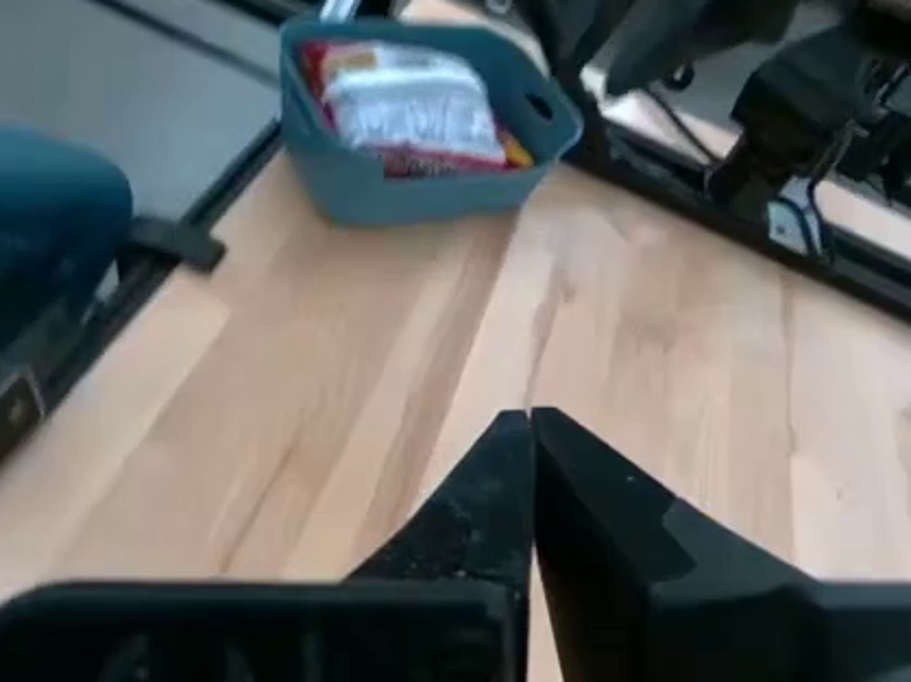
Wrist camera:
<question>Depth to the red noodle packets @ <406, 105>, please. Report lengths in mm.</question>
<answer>473mm</answer>
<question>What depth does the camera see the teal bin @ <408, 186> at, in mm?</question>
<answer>464mm</answer>
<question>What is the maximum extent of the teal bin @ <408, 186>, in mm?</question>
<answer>215mm</answer>
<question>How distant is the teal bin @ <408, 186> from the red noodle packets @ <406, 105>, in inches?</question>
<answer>2.2in</answer>
